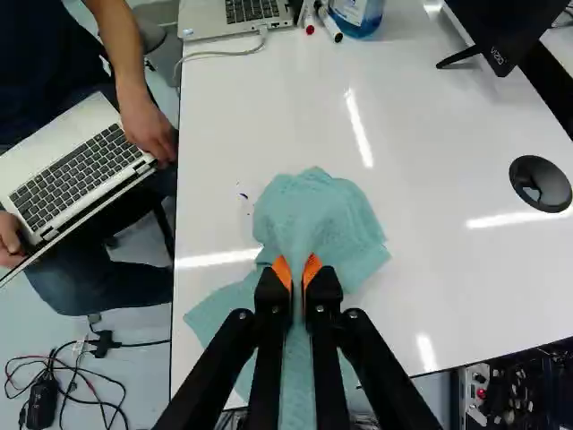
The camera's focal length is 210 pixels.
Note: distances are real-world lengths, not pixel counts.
The distance separating the spot at pixel <130, 45> and the spot at pixel <483, 281> is roughly 0.74 metres.
Along the camera's viewing axis, the spot at pixel <130, 45> is 0.43 metres out.
The spot at pixel <78, 209> appears at a camera distance of 0.45 metres.
